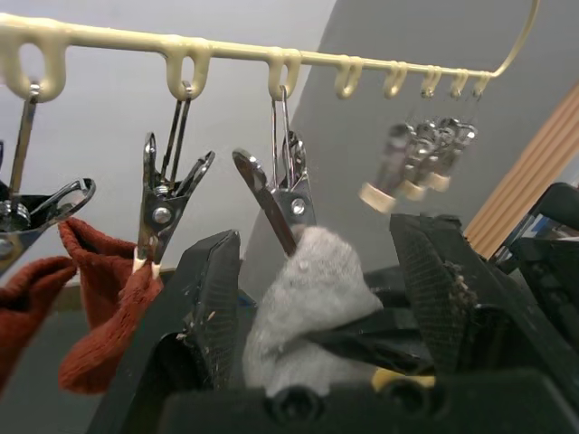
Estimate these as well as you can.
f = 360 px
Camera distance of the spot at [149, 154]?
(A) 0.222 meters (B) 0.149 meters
B
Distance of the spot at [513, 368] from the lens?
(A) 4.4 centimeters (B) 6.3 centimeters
B
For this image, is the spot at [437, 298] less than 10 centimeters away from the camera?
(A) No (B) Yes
B
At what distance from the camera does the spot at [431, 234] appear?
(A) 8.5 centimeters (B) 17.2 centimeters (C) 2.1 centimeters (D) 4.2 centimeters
A
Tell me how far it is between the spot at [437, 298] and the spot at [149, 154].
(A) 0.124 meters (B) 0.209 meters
A
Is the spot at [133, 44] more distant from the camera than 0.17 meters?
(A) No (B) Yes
A
